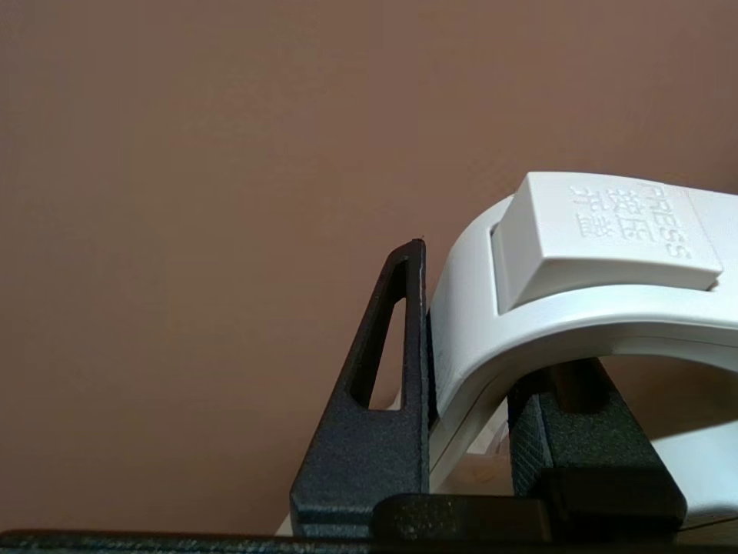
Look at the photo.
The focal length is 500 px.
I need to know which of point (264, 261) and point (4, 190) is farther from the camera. Point (264, 261).
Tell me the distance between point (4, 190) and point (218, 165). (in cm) 12.1 centimeters.
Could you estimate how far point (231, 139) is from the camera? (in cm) 33.6 centimeters.
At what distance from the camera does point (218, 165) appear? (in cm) 34.3 centimeters.
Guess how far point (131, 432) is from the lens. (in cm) 44.0 centimeters.
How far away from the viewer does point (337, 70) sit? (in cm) 32.9 centimeters.
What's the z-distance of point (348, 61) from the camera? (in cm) 32.7 centimeters.
